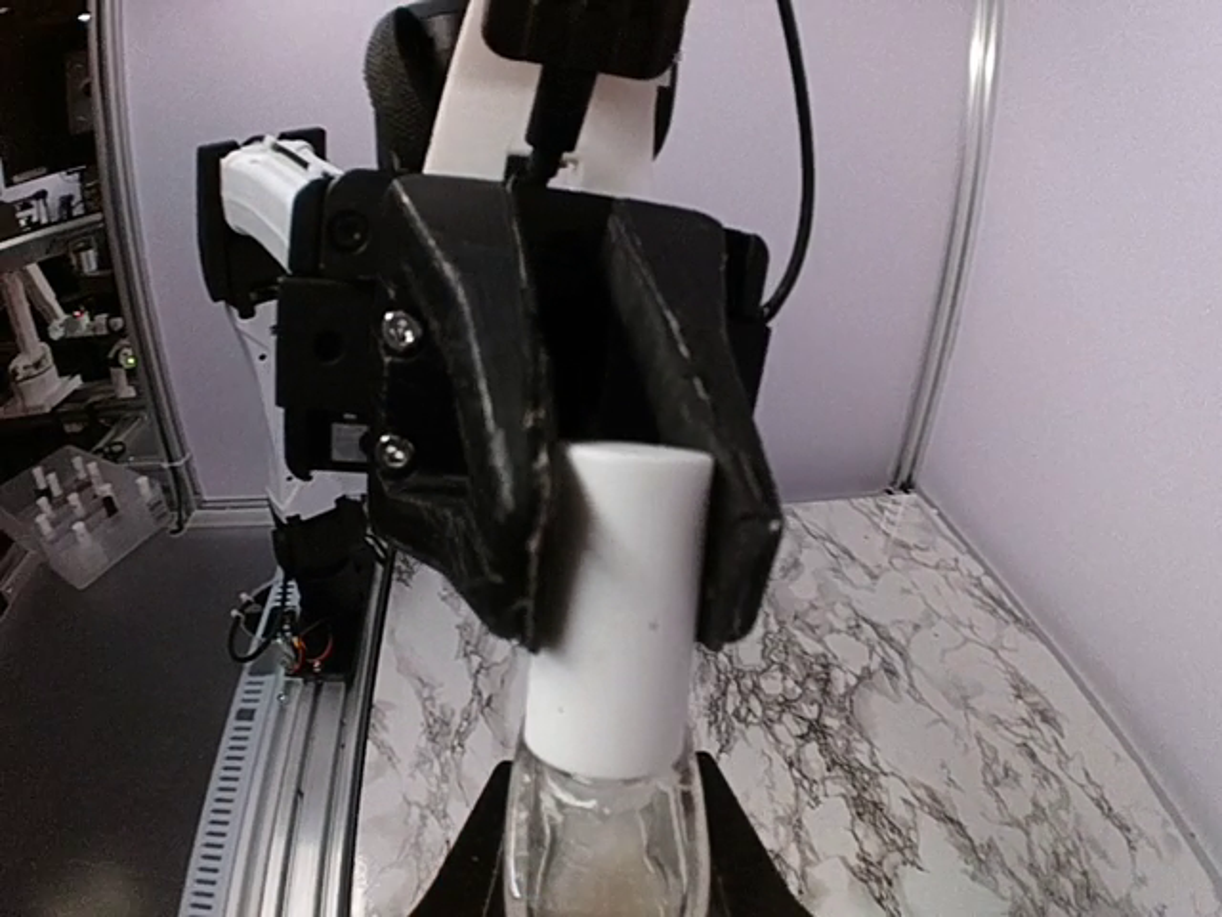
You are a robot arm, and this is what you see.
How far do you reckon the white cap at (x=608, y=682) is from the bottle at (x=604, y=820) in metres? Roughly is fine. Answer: approx 0.02 metres
